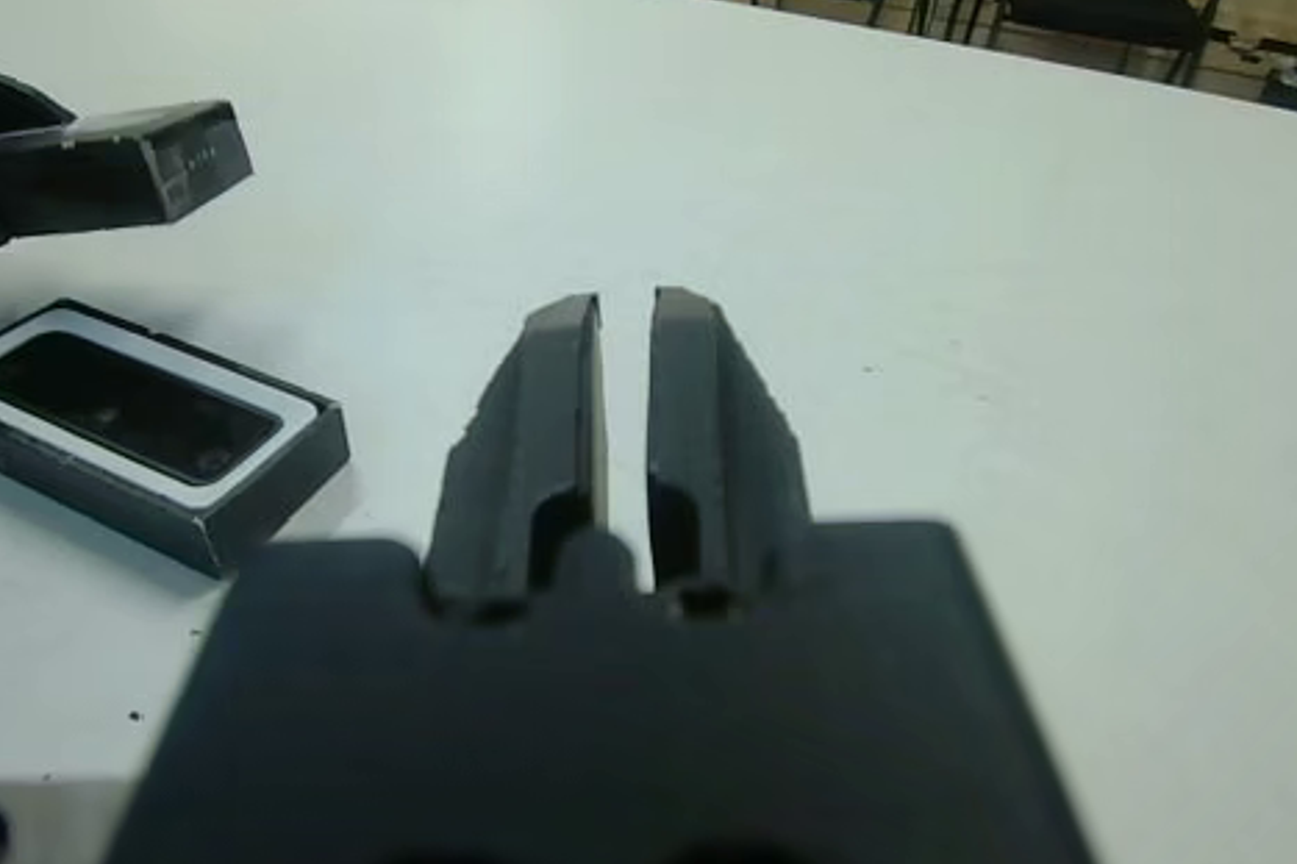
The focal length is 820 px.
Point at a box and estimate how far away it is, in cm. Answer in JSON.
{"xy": [201, 520], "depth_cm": 19.1}
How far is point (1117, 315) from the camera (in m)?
0.338
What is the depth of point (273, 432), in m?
0.213
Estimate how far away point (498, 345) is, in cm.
28.8
